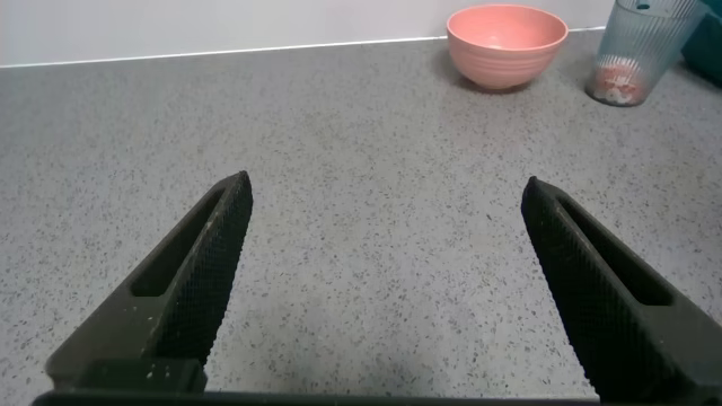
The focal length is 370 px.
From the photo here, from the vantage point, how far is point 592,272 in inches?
3.27

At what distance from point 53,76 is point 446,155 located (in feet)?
2.100

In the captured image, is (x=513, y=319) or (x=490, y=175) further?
(x=490, y=175)

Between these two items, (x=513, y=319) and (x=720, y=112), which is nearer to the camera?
(x=513, y=319)

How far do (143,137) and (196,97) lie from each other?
10.1 centimetres

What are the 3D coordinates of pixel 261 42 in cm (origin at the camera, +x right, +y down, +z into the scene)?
(-15.6, -26.8, 61.1)

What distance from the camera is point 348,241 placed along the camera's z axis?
1.067 ft

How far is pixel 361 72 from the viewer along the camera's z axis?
54.4 centimetres

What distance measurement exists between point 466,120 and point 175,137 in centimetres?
36.1

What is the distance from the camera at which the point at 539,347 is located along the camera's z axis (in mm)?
253

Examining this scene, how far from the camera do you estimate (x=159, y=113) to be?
0.493 m

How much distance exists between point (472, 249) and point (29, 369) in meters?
0.346

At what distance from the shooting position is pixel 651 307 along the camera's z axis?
0.071 m

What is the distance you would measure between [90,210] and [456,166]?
1.249ft

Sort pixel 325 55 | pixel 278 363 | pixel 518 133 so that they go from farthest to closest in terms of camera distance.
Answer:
pixel 325 55 → pixel 518 133 → pixel 278 363

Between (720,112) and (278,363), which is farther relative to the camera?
(720,112)

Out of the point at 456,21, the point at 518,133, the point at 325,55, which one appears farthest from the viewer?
the point at 325,55

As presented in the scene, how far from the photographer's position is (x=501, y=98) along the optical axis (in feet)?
1.566

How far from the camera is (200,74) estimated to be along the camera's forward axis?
0.567 meters

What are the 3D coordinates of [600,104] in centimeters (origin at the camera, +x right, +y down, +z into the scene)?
(31.3, -12.4, 45.8)

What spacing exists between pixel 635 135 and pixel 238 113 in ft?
1.578

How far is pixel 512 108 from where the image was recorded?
0.459 m

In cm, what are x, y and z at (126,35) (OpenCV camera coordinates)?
(-37.3, -27.3, 59.2)
